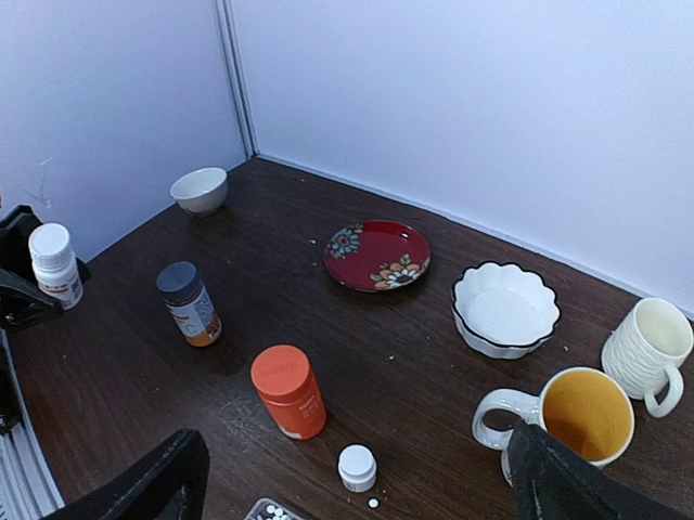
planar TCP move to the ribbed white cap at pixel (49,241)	left by 194 millimeters, up by 25 millimeters
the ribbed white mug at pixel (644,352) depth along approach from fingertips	174 millimeters
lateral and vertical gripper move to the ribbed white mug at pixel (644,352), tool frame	right by 314 millimeters, down by 129 millimeters
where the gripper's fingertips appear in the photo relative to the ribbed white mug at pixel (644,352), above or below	below
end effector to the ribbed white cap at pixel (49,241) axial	104 millimeters
